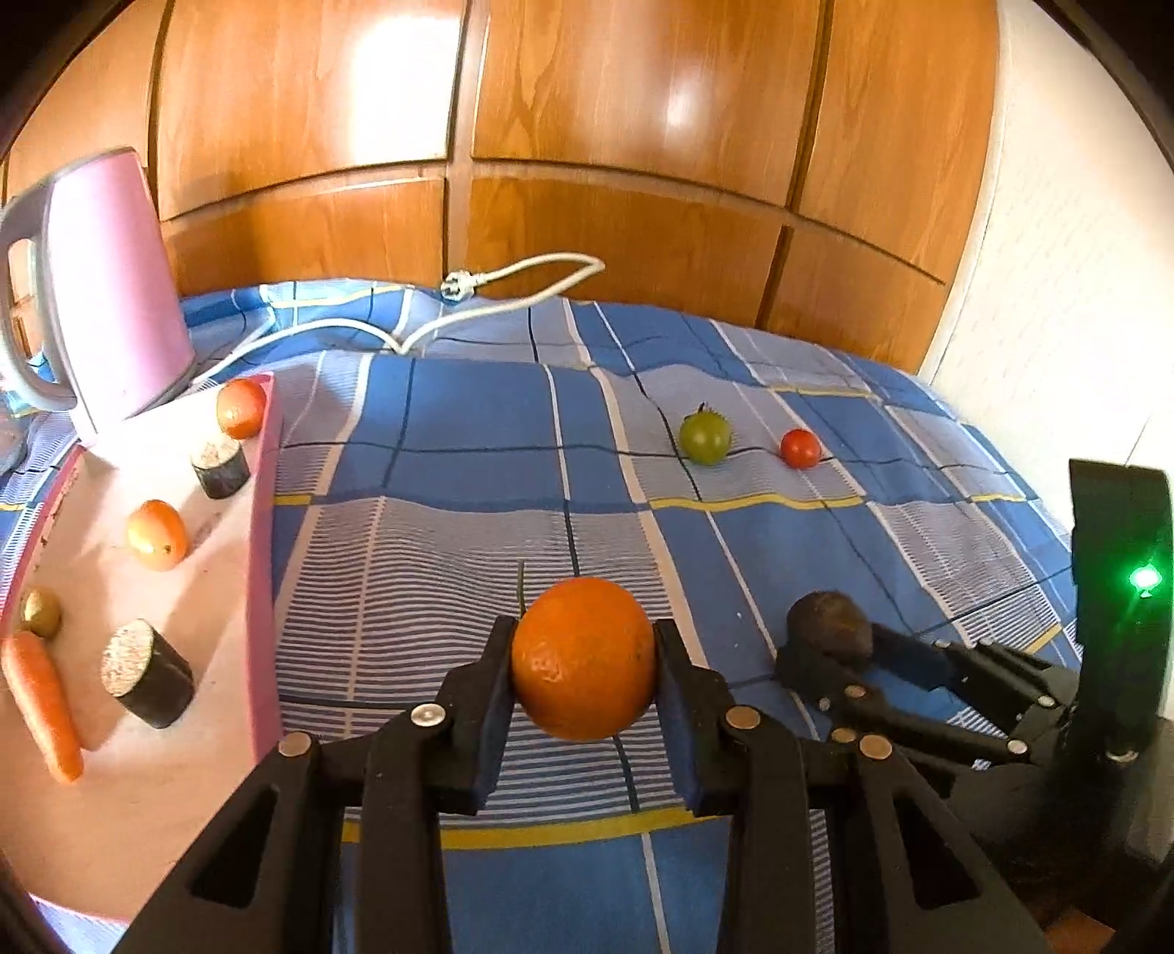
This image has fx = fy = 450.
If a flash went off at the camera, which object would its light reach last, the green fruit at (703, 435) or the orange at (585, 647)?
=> The green fruit
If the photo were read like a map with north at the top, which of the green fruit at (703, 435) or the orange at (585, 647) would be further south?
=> The orange
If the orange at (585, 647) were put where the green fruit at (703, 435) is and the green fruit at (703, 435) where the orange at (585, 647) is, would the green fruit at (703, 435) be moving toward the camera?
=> Yes
